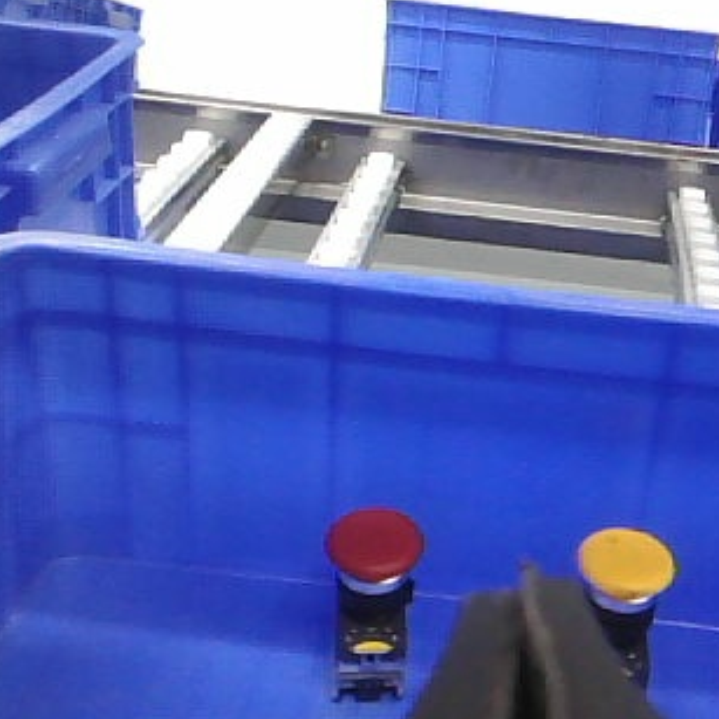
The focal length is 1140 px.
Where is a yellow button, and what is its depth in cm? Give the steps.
Location: (626, 560)
Edge pixels: (579, 564), (673, 564)
Size in pixels = 673 - 579 = 94 px
Real size ~ 3.6 cm
Depth = focal length * real size / size in pixels = 1140 * 3.6 / 94 = 43.7 cm
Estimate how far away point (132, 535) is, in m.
0.51
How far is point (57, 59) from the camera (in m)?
0.71
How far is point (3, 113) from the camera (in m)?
0.73
